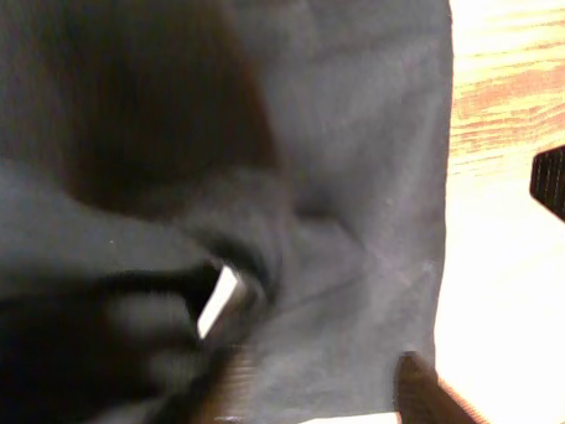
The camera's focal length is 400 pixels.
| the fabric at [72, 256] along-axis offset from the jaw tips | 0.07 m |
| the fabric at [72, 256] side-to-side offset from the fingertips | left 0.10 m |
